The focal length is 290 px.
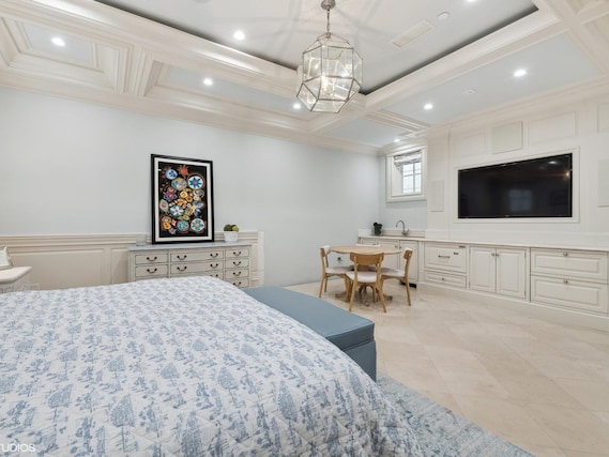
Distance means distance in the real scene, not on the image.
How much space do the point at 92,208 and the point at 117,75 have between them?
151 cm

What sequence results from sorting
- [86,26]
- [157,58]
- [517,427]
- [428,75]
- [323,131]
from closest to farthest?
[517,427] < [86,26] < [157,58] < [428,75] < [323,131]

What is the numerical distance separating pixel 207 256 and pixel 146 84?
2.06 metres

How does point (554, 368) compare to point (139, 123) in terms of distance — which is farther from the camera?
point (139, 123)

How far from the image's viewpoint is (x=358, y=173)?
231 inches

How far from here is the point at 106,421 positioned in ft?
2.19

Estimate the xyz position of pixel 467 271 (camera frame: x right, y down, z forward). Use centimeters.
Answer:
(234, 62, 428)

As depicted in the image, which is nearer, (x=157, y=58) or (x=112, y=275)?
(x=157, y=58)

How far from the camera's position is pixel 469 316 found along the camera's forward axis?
3.54m

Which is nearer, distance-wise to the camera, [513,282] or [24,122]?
[24,122]

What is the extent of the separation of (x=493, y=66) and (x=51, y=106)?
4.76 meters

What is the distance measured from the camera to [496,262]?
400 cm

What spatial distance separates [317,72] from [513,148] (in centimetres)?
336

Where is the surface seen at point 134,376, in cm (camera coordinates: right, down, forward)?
(-52, 45, 85)

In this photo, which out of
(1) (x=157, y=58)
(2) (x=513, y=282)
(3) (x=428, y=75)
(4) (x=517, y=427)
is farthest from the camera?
(2) (x=513, y=282)

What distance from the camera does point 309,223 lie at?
522 centimetres

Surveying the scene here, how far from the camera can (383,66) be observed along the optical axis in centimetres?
332

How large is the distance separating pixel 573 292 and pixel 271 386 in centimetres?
397

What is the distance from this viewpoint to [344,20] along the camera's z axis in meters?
2.54

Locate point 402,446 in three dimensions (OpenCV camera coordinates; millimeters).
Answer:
(325, 730, 978)

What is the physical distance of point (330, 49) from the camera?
2.23 metres

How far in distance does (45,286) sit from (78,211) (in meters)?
0.88

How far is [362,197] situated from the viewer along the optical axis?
5942 millimetres
